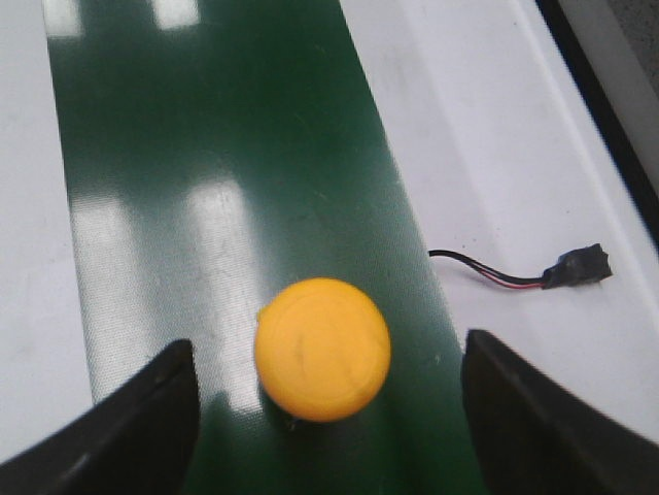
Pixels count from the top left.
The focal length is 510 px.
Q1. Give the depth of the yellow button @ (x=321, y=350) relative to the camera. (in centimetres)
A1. ~14.1 centimeters

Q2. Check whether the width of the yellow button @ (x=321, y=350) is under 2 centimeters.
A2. no

